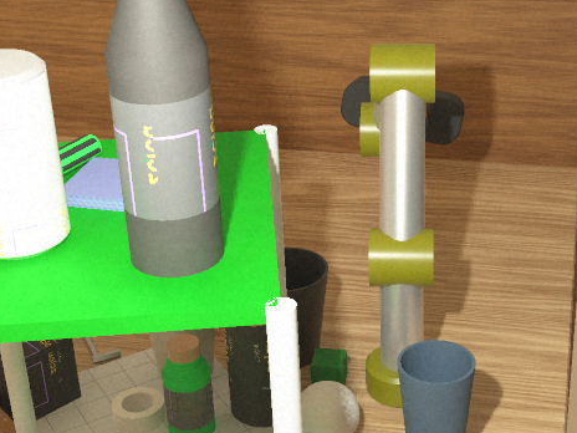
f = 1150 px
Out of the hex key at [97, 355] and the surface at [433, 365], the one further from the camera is the hex key at [97, 355].
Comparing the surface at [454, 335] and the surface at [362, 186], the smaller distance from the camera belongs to the surface at [454, 335].
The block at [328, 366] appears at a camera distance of 1.14 meters.
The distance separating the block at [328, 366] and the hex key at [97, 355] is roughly 0.25 meters.
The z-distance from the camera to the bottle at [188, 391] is 1.07 meters.
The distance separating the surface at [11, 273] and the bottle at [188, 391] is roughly 0.37 meters.
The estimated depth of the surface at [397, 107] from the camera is 1.06 meters.
